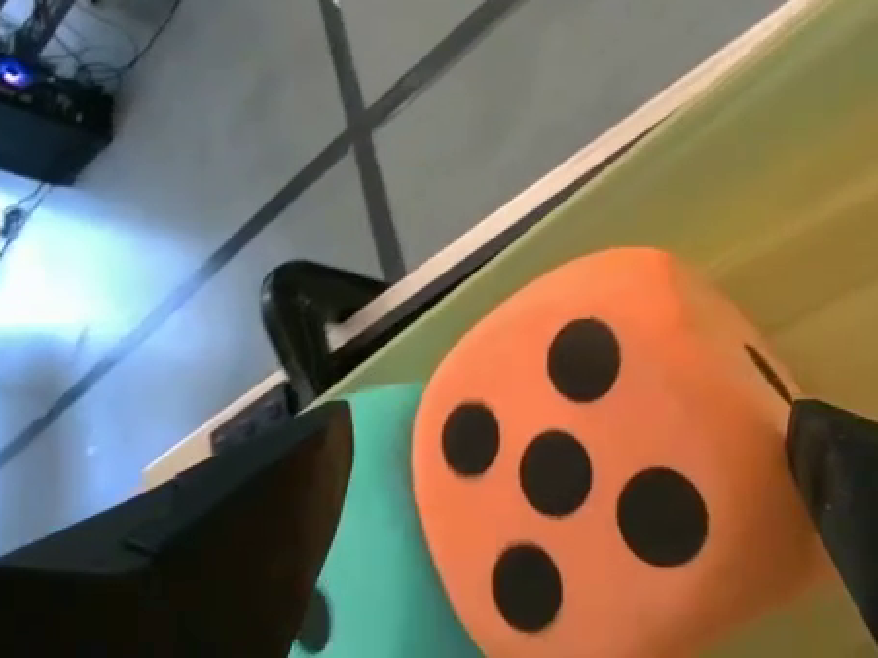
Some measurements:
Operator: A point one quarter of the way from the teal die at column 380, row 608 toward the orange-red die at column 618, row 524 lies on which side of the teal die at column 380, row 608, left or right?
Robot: right
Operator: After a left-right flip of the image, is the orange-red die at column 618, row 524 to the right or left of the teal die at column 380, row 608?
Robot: left
